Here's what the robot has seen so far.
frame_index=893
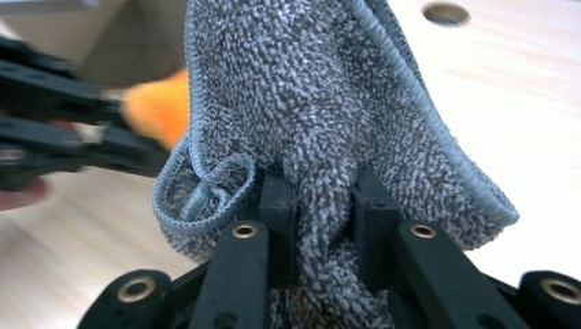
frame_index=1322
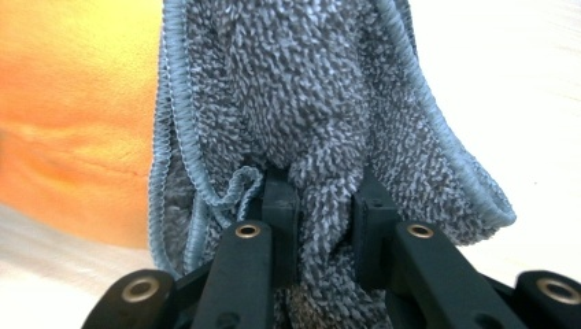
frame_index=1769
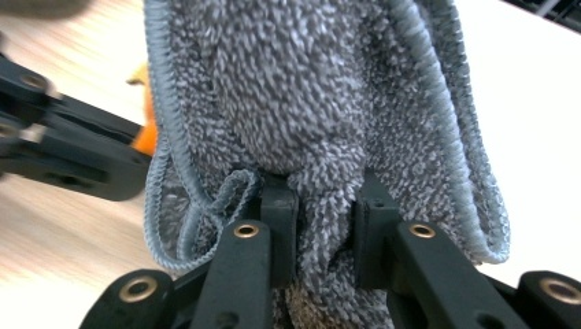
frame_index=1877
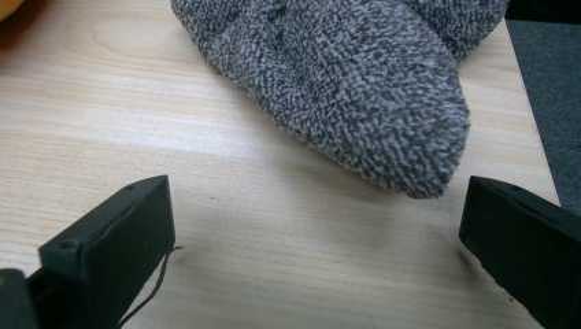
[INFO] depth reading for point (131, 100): 133 mm.
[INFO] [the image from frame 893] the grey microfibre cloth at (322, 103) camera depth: 84 mm.
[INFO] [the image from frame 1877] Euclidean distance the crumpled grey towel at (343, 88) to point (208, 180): 61 mm.
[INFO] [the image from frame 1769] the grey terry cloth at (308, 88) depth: 69 mm.
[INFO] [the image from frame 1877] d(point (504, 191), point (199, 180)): 96 mm.
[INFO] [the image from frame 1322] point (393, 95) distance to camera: 94 mm.
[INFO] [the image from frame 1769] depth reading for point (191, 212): 85 mm.
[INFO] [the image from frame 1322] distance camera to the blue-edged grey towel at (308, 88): 77 mm.
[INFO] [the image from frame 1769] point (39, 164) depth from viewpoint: 97 mm.
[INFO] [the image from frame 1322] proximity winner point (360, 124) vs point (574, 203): Point (360, 124).
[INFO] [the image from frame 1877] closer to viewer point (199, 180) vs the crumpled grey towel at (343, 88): The crumpled grey towel at (343, 88).
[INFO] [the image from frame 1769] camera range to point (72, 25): 207 mm.
